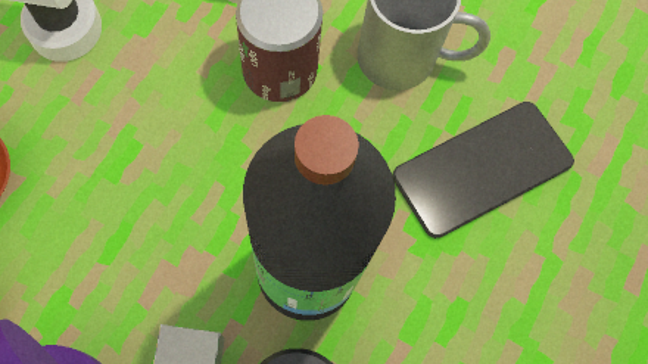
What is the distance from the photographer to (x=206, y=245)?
2.066 feet

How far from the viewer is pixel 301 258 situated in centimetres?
38.9

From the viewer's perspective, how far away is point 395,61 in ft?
2.075

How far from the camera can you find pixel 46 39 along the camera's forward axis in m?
0.646

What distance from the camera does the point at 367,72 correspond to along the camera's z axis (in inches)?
26.83
